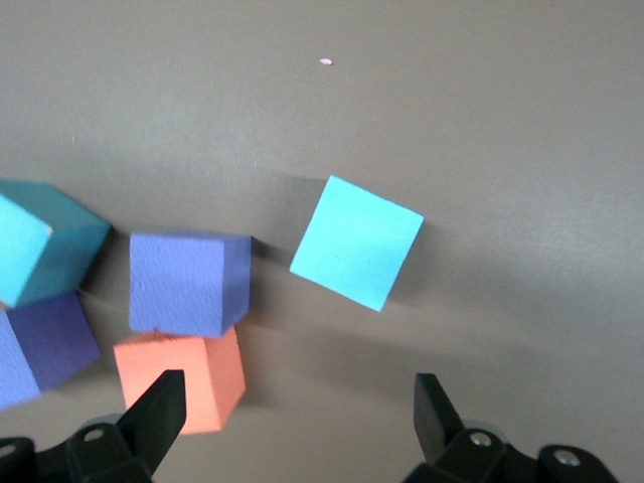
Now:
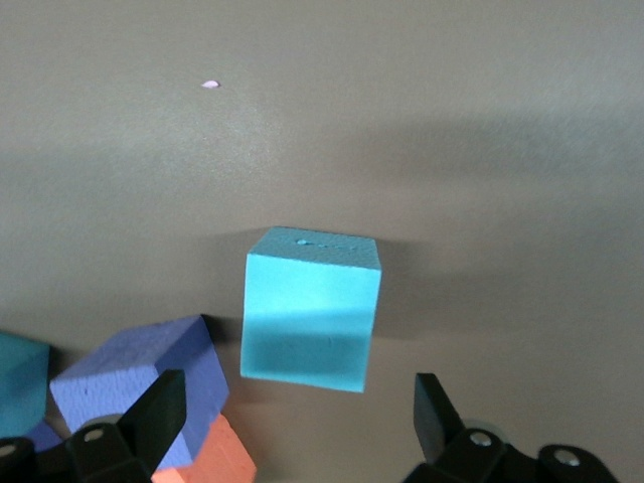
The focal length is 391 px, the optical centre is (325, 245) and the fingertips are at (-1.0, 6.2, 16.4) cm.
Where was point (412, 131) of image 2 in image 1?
[463, 141]
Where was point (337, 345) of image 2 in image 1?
[373, 265]
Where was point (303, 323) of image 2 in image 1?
[352, 242]
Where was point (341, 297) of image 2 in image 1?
[389, 229]
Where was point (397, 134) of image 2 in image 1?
[452, 140]
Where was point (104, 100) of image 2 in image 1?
[240, 47]
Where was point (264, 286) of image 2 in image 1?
[334, 205]
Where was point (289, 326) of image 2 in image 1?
[341, 241]
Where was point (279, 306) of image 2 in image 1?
[339, 223]
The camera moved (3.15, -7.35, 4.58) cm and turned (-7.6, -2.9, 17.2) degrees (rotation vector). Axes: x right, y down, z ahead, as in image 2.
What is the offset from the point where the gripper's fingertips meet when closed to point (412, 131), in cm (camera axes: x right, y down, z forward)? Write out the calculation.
In image 1: (463, 141)
Lens distortion: small
Without the rotation = (463, 141) rotated by (7.6, 2.9, -17.2) degrees = (445, 39)
Parallax in y = 39 - 131 = -92 px
Pixels from centre = 39 - 245 = -206 px
Depth = (focal length × move down - pixels from centre × move ahead) / parallax = (391 × (-7.35) - (-206) × 4.58) / (-92) = (-2873.85 - (-943.48)) / (-92) = -1930.37 / (-92) = 21.0 cm
Right of the camera = (x - centre x) × depth / focal length = (412 - 325) × 21.0 / 391 = 4.7 cm
Down from the camera = (y - centre y) × depth / focal length = (131 - 245) × 21.0 / 391 = -6.1 cm
From the fingertips = (right, down, depth) - fingertips = (4.7, -6.1, 21.0) - (-1.0, 6.2, 16.4) = (5.7, -12.3, 4.6) cm
Would closing now pinch that exact spot? no
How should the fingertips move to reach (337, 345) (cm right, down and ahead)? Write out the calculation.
In image 1: (373, 265)
Lens distortion: small
Without the rotation = (373, 265) rotated by (7.6, 2.9, -17.2) degrees = (389, 195)
Parallax in y = 195 - 345 = -150 px
Pixels from centre = 195 - 245 = -50 px
Depth = (focal length × move down - pixels from centre × move ahead) / parallax = (391 × (-7.35) - (-50) × 4.58) / (-150) = (-2873.85 - (-229)) / (-150) = -2644.85 / (-150) = 17.6 cm
Right of the camera = (x - centre x) × depth / focal length = (337 - 325) × 17.6 / 391 = 0.5 cm
Down from the camera = (y - centre y) × depth / focal length = (345 - 245) × 17.6 / 391 = 4.5 cm
From the fingertips = (right, down, depth) - fingertips = (0.5, 4.5, 17.6) - (-1.0, 6.2, 16.4) = (1.5, -1.7, 1.2) cm
Would closing now pinch that exact spot? maybe
